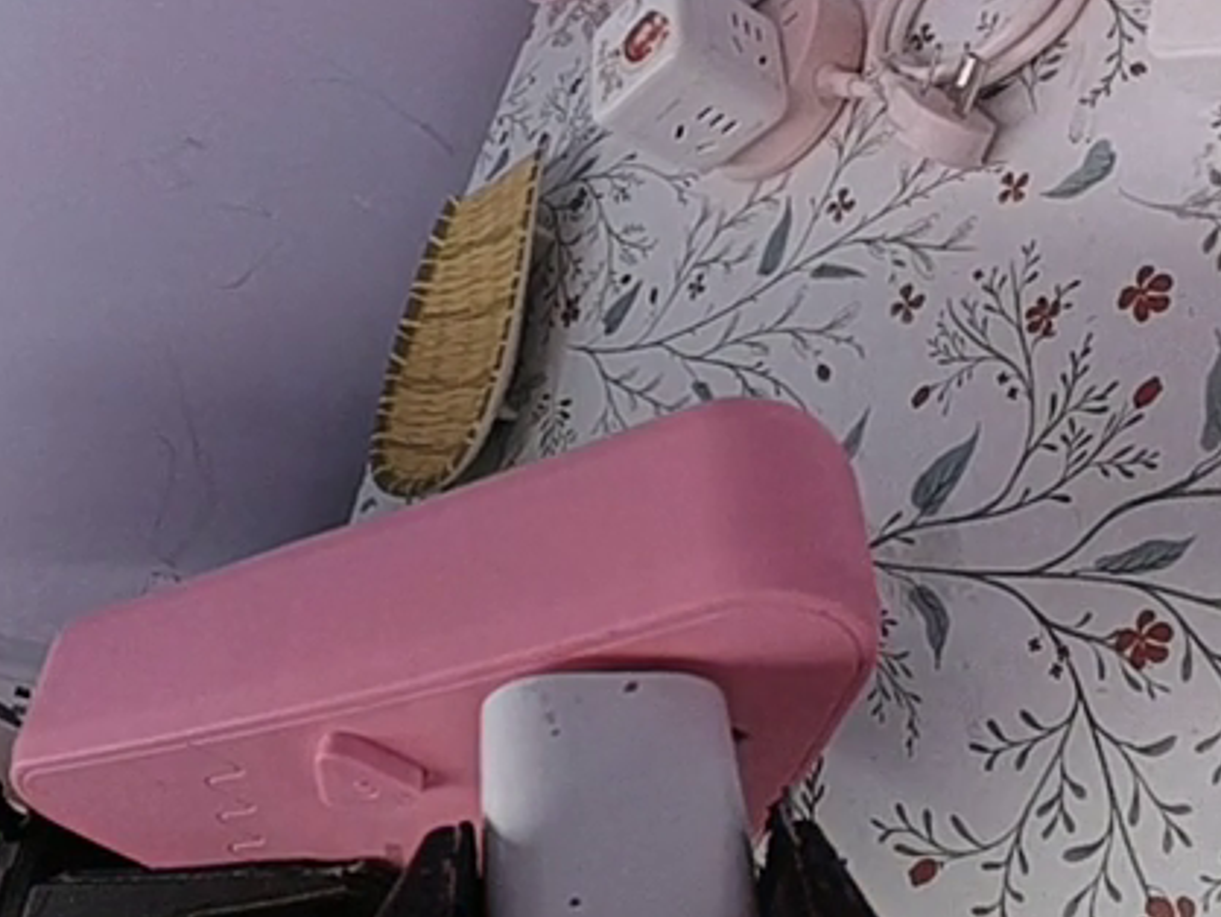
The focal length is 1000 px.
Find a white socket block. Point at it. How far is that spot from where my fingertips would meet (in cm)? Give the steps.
Where the fingertips would meet: pixel (626, 867), depth ≈ 9.3 cm
White socket block: pixel (687, 80), depth ≈ 35.6 cm
Ahead = object depth − fingertip depth = 35.6 − 9.3 = 26.3 cm
Right of the fingertips ≈ 2.6 cm
Down from the fingertips ≈ -15.4 cm
Straight-line distance = √(ahead² + right² + down²) = √(26.3² + 2.6² + (-15.4)²) = 30.6 cm
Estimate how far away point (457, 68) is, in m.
0.79
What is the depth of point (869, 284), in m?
0.35
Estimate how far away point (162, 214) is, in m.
0.69
